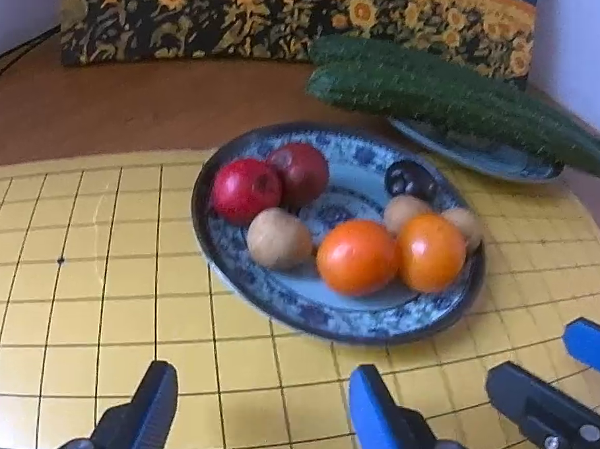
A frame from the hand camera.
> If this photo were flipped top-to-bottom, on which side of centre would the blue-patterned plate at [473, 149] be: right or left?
Right
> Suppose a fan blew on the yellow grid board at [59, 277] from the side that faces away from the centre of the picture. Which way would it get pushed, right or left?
Right
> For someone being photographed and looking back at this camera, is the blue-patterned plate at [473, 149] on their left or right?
Left
